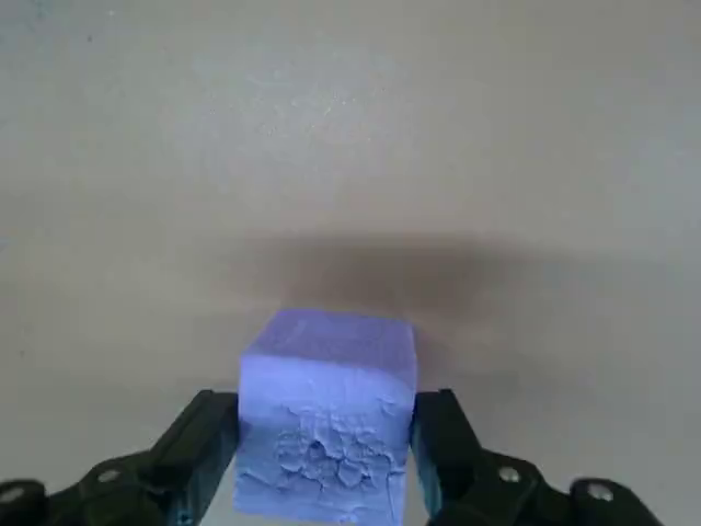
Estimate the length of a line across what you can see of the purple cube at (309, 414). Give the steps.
Physical span ~ 5.2 cm
Edges: (239, 409), (409, 423)
Apparent span = sqrt((409 - 239)**2 + (423 - 409)**2) = 171 px
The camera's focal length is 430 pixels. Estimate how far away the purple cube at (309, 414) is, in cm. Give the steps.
Distance = focal length * physical span / apparent span = 430 * 5.2 / 171 = 13.1 cm
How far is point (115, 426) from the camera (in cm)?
20.8
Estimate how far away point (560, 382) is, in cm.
19.3
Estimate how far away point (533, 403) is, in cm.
19.5
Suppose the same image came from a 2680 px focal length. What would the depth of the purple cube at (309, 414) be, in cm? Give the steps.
Distance = focal length * physical span / apparent span = 2680 * 5.2 / 171 = 81.5 cm
